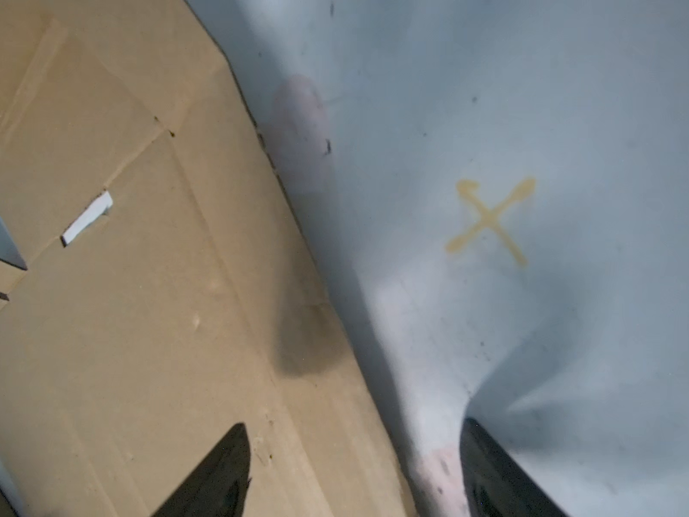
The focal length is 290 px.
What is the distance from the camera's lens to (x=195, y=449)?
15.5 cm

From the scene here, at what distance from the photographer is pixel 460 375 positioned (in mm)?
91

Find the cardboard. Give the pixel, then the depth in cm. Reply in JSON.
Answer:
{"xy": [131, 313], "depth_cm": 15.0}

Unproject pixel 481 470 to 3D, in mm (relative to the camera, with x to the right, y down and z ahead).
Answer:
(36, 52, 73)

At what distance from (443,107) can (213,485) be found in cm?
10.6

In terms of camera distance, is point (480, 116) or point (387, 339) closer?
point (480, 116)

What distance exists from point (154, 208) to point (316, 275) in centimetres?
7.9

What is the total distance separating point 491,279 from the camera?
8.2 centimetres

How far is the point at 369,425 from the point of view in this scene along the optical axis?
108 mm

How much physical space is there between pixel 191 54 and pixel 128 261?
0.304ft

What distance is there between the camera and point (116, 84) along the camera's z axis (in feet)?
0.389

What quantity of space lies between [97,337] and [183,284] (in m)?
0.087

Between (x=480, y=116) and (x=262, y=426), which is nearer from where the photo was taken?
(x=480, y=116)

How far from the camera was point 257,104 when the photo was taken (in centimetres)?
10.0

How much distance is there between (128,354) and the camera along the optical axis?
0.160 meters

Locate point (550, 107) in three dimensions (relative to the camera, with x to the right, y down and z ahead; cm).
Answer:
(4.9, -3.3, 6.9)

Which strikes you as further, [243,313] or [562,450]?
[243,313]

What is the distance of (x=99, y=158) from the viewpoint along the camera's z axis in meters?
0.134
